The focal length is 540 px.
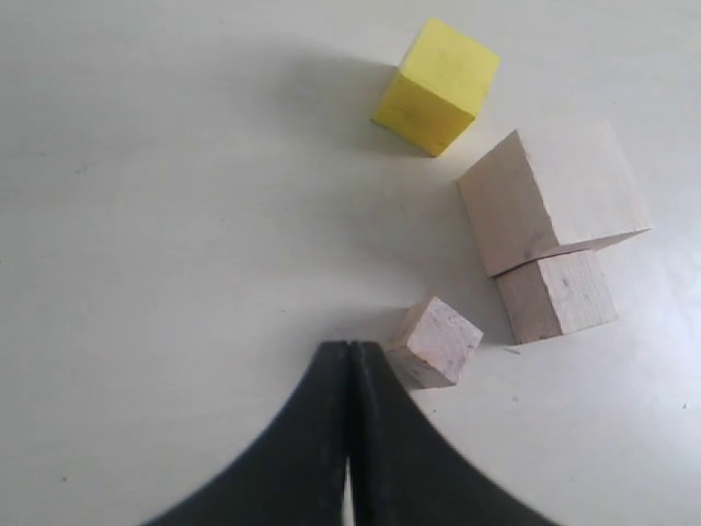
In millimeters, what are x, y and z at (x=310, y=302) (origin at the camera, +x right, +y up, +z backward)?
(-25, -42, -350)

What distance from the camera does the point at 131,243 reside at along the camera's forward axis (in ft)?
1.075

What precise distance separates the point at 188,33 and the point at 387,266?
21.8cm

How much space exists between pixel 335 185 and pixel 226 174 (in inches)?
3.01

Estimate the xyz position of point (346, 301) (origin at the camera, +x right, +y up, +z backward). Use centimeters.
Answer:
(-0.2, -4.2, -35.8)

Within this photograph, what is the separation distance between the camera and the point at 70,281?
31.0 centimetres

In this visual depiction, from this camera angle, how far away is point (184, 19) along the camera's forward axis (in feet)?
1.281

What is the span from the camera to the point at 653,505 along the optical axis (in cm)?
38.1

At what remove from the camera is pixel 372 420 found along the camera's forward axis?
84 mm

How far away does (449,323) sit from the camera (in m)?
0.331

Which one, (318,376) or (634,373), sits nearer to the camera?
(318,376)

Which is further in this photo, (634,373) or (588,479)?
(634,373)

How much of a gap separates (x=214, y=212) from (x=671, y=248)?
0.381 m

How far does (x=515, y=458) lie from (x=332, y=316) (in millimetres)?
154

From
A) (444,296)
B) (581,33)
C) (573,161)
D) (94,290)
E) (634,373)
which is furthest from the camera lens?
(581,33)

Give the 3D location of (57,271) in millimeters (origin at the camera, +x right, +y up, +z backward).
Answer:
(-166, -19, -310)

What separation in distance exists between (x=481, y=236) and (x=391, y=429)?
1.085 ft

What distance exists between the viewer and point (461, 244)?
401 millimetres

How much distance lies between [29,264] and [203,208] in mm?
101

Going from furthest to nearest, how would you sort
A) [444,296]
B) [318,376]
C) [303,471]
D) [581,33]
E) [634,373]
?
[581,33] → [634,373] → [444,296] → [318,376] → [303,471]

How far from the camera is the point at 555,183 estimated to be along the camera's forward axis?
0.343 meters

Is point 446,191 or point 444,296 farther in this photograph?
point 446,191

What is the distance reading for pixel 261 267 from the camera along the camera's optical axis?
13.68 inches
